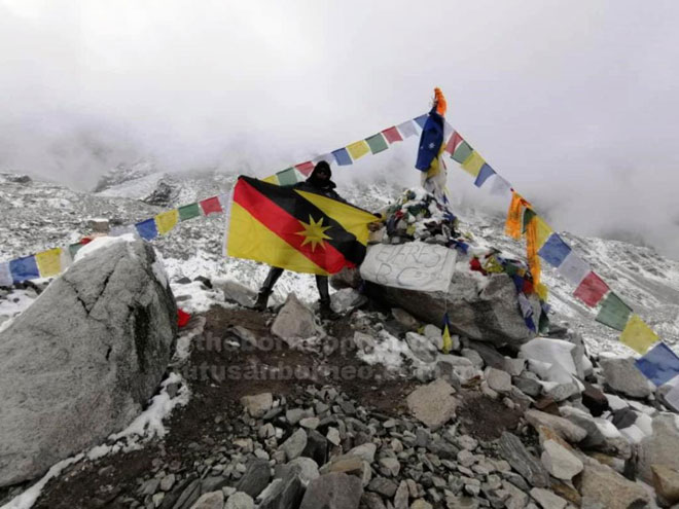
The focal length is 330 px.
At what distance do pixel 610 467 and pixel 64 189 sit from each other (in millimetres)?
55185

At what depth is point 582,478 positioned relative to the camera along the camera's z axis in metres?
3.44

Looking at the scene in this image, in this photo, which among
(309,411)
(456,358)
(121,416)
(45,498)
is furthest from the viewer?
(456,358)

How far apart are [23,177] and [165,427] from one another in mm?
59923

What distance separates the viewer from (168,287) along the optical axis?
175 inches

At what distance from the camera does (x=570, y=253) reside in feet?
18.1

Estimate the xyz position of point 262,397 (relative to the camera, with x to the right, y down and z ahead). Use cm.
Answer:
(-88, 164, 382)

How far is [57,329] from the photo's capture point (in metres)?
3.19

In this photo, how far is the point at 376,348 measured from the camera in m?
5.38

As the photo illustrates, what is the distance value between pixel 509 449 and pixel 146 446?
3802 mm

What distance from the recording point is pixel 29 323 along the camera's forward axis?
318cm

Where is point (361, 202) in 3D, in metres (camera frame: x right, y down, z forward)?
(5.10, -12.10, 76.69)

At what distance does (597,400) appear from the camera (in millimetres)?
5582

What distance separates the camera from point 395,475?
3.11 meters

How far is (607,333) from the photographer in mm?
69625

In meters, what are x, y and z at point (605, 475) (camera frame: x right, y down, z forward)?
(2.68, 2.23, 3.35)

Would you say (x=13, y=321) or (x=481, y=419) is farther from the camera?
(x=481, y=419)

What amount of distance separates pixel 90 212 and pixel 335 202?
40.7 metres

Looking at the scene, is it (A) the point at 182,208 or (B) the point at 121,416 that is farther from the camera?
(A) the point at 182,208

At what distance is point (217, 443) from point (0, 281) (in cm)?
518

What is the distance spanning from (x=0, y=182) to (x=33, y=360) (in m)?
52.5

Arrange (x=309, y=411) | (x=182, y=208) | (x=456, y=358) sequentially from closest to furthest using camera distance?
1. (x=309, y=411)
2. (x=456, y=358)
3. (x=182, y=208)

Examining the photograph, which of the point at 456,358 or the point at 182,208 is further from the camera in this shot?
the point at 182,208
